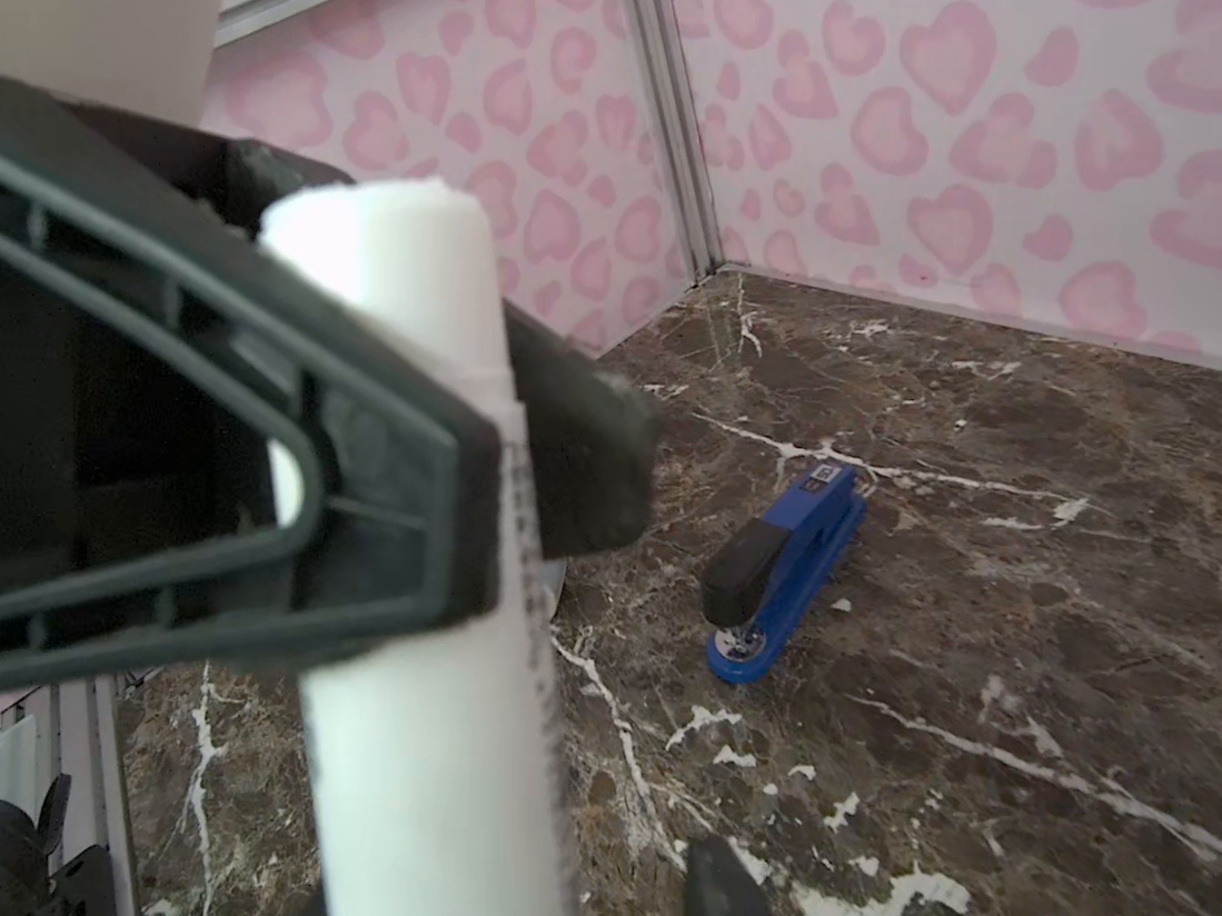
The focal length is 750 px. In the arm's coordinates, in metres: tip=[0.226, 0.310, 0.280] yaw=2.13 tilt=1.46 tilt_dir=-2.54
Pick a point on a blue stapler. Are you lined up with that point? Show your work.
Blue stapler: at (761, 584)
Spot straight below the gripper: (520, 822)
Offset right in the picture ≈ 0.051 m
Offset up in the picture ≈ 0.237 m
Picture right, in the arm's axes = (cos(yaw), sin(yaw)) = (cos(2.13), sin(2.13)) = (-0.531, 0.848)
Picture up, in the arm's axes = (-sin(yaw), cos(yaw)) = (-0.848, -0.531)
Move = offset right × picture right + offset up × picture up = 0.051 × (-0.531, 0.848) + 0.237 × (-0.848, -0.531) = (-0.228, -0.083) m
New position = tip + move = (0.226, 0.310) + (-0.228, -0.083) = (-0.002, 0.227) m
Distance to move = √((-0.228)² + (-0.083)²) = 0.243 m
Lined up (within 0.02 m)? 0.243 ≥ 0.02, so no
